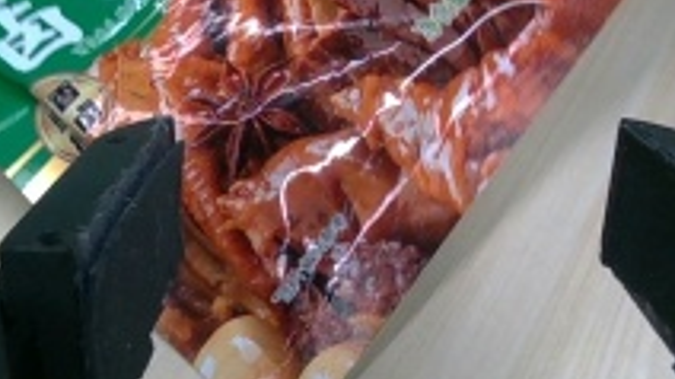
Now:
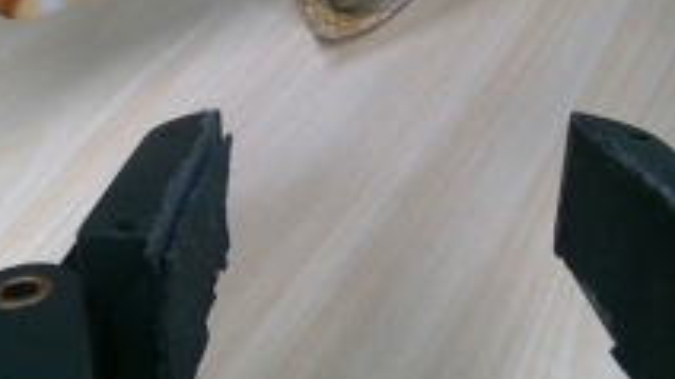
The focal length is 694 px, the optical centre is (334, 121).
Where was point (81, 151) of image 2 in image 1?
hidden
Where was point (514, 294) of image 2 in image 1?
[573, 345]
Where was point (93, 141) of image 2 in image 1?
hidden
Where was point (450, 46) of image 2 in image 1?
hidden
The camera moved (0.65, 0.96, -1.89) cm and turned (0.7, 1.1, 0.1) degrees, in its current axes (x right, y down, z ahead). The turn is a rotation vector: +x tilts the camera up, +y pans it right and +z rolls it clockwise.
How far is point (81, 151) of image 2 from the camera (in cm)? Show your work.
Match in image 1: hidden, so can't triangulate
Depth by eye: about 20.5 cm
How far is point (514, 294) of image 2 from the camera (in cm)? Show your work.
Match in image 1: (573, 345)
Lens distortion: small
Without the rotation = (573, 345) rotated by (-0.7, -1.1, -0.1) degrees = (560, 353)
Disparity in y = 353 - 294 = 59 px
Pixels from centre = 353 - 121 = 232 px
Depth = (focal length * move down - pixels from centre * move ahead) / disparity = (694 * 0.96 - 232 * (-1.89)) / 59 = (666.24 - (-438.48)) / 59 = 1104.72 / 59 = 18.7 cm
